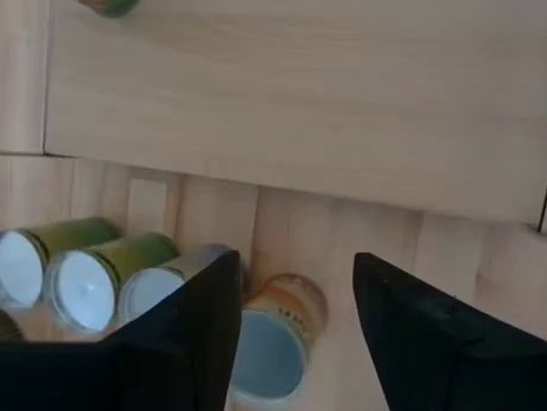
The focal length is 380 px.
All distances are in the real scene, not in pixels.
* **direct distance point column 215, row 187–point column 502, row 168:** 8.9 in
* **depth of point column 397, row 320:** 3.1 in
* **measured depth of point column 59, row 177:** 15.2 in
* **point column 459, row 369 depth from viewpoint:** 2.4 in
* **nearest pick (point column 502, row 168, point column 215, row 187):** point column 502, row 168
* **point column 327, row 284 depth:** 12.8 in
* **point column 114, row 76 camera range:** 12.2 in
